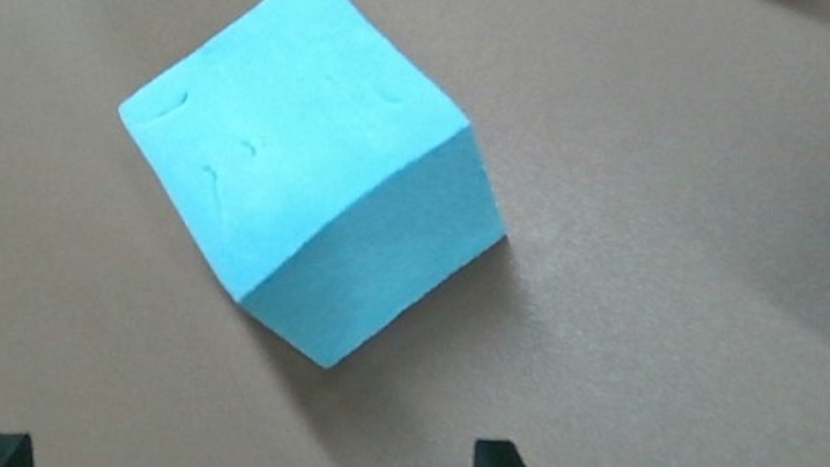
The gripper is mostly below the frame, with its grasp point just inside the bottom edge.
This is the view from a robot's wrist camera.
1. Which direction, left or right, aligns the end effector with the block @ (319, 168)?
Pretty sure it's right.
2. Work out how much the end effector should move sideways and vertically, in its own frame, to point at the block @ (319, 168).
Move 1.2 cm to the right and 6.0 cm up.
